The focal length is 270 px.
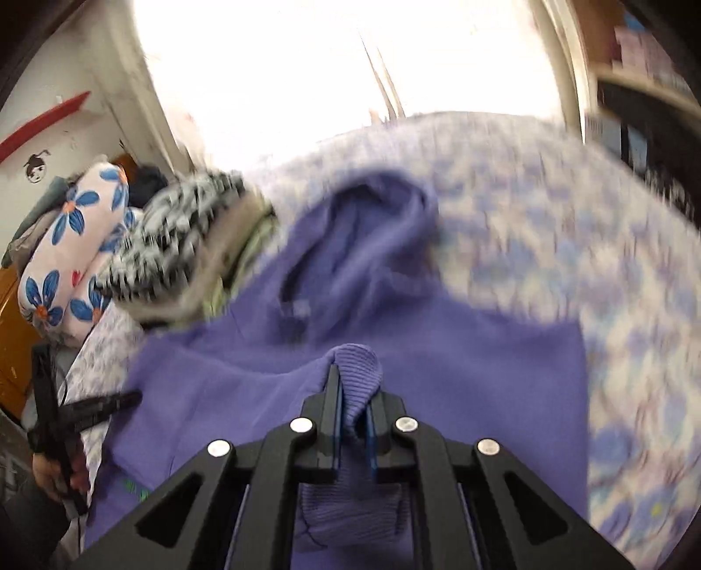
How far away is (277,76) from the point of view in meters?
0.856

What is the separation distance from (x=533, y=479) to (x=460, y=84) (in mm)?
1243

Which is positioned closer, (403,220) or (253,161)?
(403,220)

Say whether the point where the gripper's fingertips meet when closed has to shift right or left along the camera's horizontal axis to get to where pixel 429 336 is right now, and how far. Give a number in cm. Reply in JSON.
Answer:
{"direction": "right", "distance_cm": 6.6}

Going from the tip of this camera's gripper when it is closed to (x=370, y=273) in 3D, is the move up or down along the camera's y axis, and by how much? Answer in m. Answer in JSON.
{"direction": "up", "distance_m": 0.064}

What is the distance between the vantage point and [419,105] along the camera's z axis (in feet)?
2.898

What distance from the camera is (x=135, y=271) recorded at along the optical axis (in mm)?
304

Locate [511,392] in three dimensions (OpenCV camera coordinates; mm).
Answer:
(113, 64, 158)

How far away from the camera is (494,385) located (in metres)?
0.167

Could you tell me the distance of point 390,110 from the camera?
3.058ft

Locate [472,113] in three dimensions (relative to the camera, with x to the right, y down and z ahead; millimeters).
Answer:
(413, -643, 681)

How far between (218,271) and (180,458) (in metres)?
0.276

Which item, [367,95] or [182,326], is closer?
[182,326]

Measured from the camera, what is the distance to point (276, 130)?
107.6 cm

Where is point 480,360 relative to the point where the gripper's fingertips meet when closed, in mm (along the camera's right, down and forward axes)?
(98, 8, 57)

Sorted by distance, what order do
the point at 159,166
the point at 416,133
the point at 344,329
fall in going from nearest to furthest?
the point at 344,329 < the point at 416,133 < the point at 159,166

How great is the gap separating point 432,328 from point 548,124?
2.638ft

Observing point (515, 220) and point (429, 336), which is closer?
point (429, 336)

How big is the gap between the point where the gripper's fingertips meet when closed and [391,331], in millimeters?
116

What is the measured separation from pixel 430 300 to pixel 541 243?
16.8 centimetres

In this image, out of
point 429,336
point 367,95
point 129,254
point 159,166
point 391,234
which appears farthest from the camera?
point 159,166

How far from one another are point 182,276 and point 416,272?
0.308 metres

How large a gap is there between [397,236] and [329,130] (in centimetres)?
108.5

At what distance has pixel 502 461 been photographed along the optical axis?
0.190ft

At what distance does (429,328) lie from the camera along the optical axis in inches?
8.98

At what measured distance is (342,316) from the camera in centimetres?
25.3

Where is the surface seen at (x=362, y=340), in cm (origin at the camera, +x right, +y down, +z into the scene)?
(1.0, 3.5, 24.3)
